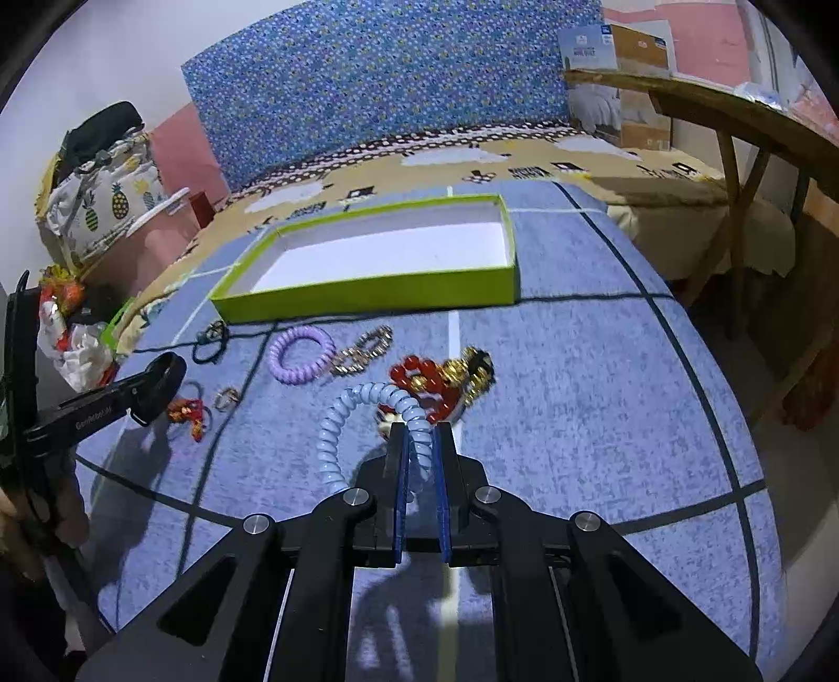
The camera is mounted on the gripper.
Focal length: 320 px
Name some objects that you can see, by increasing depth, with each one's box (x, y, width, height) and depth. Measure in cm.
- red bead bracelet: [379, 355, 82, 69], 17.8 cm
- purple spiral hair tie: [268, 326, 68, 59], 20.9 cm
- small metal ring: [330, 346, 40, 31], 21.4 cm
- small metal ring: [213, 387, 28, 25], 21.4 cm
- small metal ring: [354, 325, 39, 35], 22.5 cm
- cardboard box: [210, 195, 308, 128], 29.1 cm

